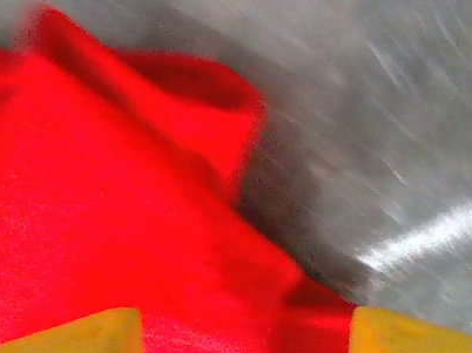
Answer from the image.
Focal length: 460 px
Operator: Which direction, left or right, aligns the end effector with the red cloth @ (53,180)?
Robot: Left
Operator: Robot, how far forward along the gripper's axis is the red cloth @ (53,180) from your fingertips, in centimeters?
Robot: About 3.9 cm
